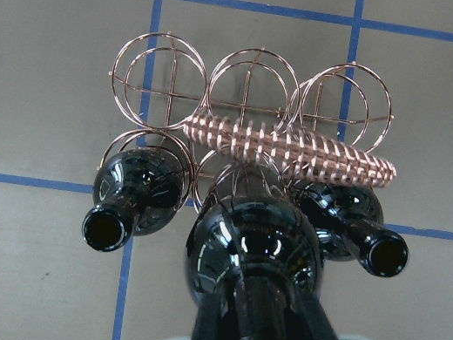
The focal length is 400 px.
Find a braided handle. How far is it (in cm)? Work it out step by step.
Pixel: (295, 143)
Edge pixels: (185, 118), (391, 180)
Size in the image = √((391 − 185)² + (180 − 118)²) = 215 px
True size ≈ 9.2 cm
Depth = focal length × true size ÷ size in the image = 400 × 9.2 ÷ 215 = 17.1 cm
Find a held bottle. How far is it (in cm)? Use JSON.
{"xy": [252, 256], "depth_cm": 17.9}
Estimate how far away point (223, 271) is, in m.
0.182
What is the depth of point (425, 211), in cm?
49.6
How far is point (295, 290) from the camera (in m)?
0.159
